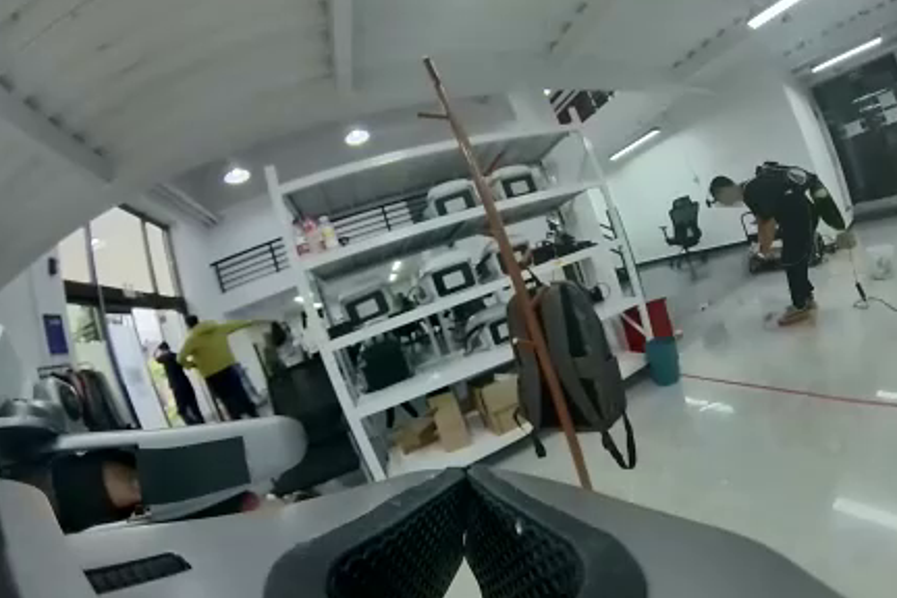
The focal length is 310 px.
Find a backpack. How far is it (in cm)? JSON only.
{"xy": [563, 306], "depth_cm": 79.1}
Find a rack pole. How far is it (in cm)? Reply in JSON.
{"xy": [536, 343], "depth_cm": 82.8}
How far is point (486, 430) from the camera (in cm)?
182.7
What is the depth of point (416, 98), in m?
2.148
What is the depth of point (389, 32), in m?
1.661
